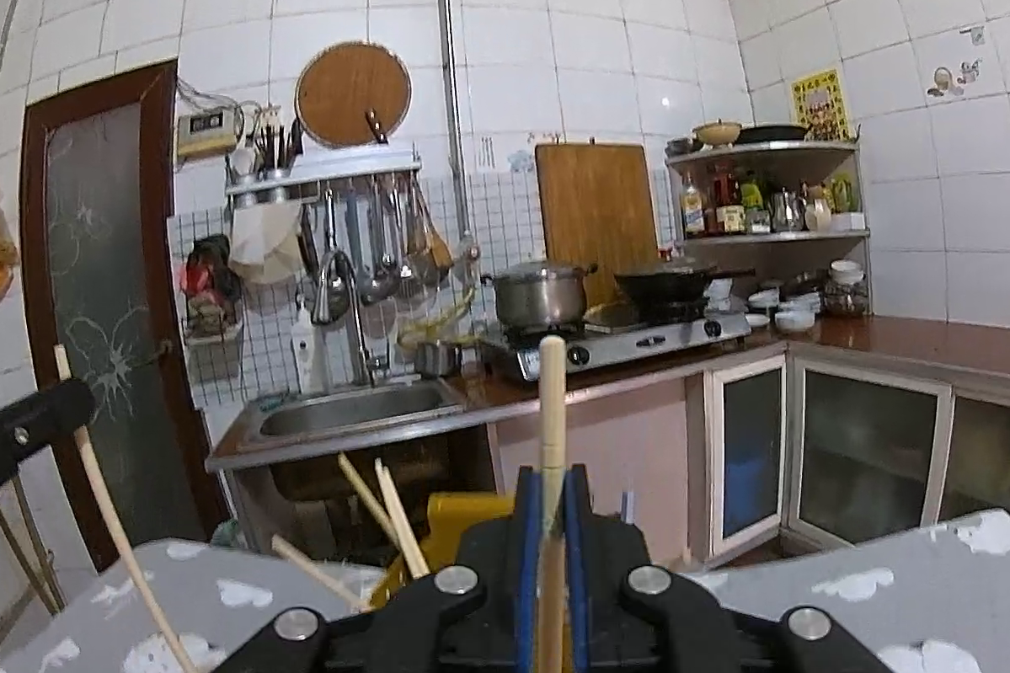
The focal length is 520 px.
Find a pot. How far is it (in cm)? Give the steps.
Position in the image: (539, 295)
Endpoints: (539, 260), (539, 330)
Apparent span = 330 - 260 = 70 px
Real span ≈ 18.0 cm
Distance = focal length * real span / apparent span = 520 * 18.0 / 70 = 133.7 cm
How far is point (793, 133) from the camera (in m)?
1.624
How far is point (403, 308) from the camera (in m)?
1.530
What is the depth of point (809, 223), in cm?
165.2
